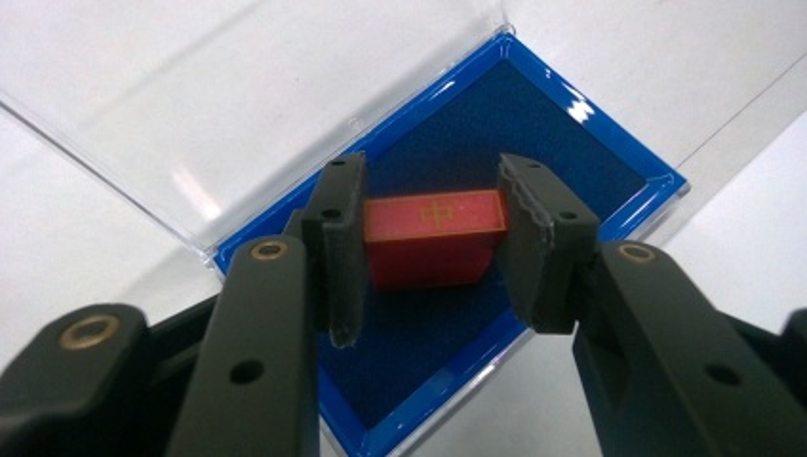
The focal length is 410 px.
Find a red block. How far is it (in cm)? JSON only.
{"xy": [433, 237], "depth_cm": 8.8}
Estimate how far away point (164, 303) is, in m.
0.147
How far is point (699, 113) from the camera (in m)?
0.154
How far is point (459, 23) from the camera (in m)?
0.176
